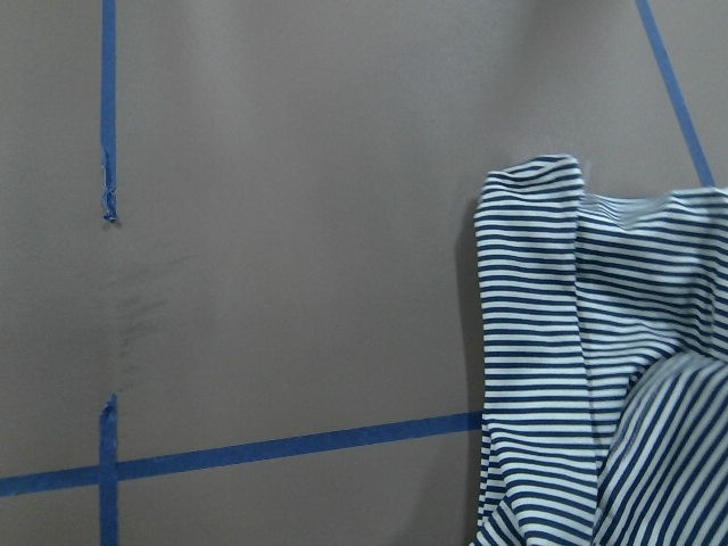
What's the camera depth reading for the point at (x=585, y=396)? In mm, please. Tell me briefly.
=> Approximately 296 mm.
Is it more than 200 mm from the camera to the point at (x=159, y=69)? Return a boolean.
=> true
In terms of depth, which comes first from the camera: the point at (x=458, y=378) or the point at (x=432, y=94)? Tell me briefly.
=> That would be the point at (x=458, y=378).
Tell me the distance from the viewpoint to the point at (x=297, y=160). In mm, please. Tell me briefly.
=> Roughly 351 mm.
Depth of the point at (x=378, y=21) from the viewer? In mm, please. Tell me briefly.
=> I'd say 388 mm.
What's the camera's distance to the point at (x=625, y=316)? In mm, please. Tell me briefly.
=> 323 mm or so.
